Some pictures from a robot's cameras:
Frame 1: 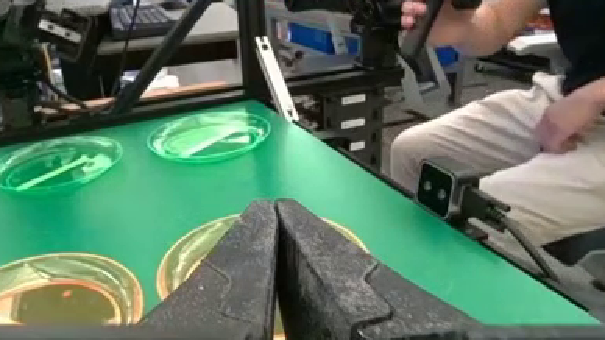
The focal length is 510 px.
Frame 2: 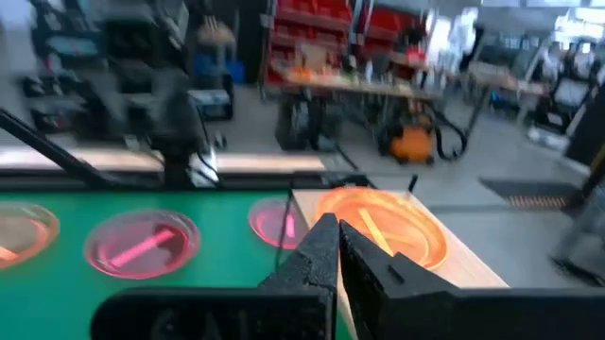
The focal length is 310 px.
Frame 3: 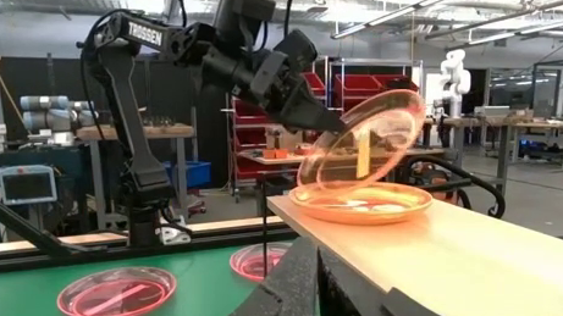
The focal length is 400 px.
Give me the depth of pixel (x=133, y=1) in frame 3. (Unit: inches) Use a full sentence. Along the camera's viewing axis, pixel (x=133, y=1) in frame 3 is 179.3 inches out.
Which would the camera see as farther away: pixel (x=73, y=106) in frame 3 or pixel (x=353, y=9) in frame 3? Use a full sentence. Between pixel (x=353, y=9) in frame 3 and pixel (x=73, y=106) in frame 3, the one that lies farther from the camera is pixel (x=353, y=9) in frame 3.
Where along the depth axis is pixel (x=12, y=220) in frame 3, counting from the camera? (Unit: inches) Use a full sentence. Pixel (x=12, y=220) in frame 3 sits 24.3 inches from the camera.
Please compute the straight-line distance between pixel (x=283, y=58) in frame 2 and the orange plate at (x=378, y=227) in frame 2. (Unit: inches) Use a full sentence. The direct distance between pixel (x=283, y=58) in frame 2 and the orange plate at (x=378, y=227) in frame 2 works out to 150.8 inches.
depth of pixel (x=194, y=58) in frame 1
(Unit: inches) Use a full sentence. Pixel (x=194, y=58) in frame 1 lies at roughly 37.8 inches from the camera.
